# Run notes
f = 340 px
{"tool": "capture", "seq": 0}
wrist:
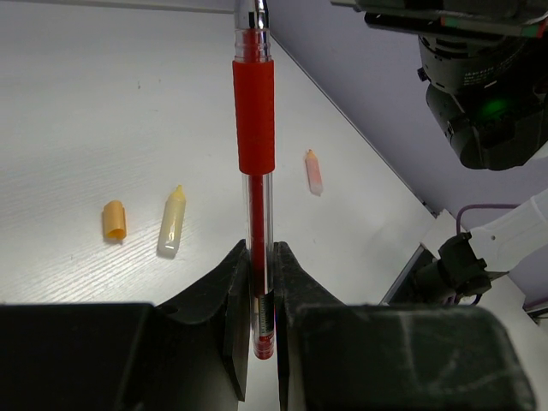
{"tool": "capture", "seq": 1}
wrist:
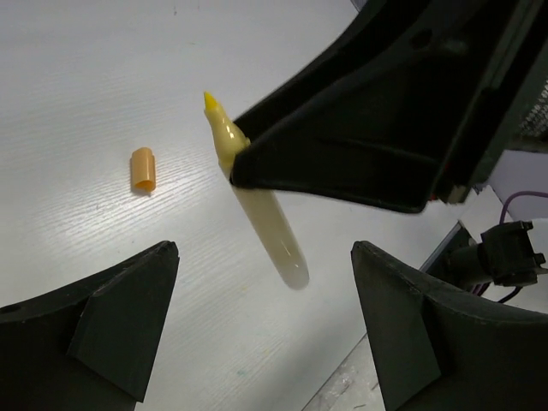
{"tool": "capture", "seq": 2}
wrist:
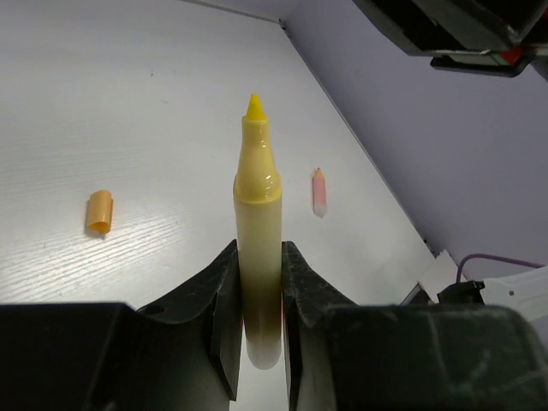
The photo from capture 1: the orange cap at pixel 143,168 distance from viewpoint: 13.3 inches
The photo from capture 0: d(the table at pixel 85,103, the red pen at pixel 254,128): 18.5 inches
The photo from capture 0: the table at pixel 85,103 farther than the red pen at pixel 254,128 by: 14.7 inches
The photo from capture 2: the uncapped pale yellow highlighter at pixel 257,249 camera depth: 4.1 inches
